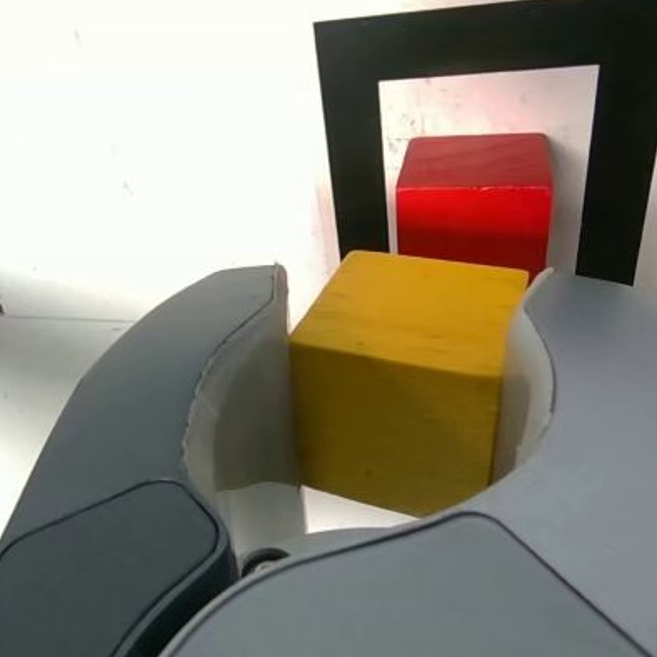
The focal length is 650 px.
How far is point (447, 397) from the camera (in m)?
0.112
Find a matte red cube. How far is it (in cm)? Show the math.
Position in the image: (471, 190)
Endpoints: (396, 205), (551, 205)
Span in the image = 551 - 396 = 155 px
Actual span ≈ 3.9 cm
Depth = focal length × actual span / span in the image = 650 × 3.9 / 155 = 16.4 cm
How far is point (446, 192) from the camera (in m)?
0.171
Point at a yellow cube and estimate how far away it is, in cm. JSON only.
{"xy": [401, 341], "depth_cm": 11.8}
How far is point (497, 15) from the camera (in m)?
0.177
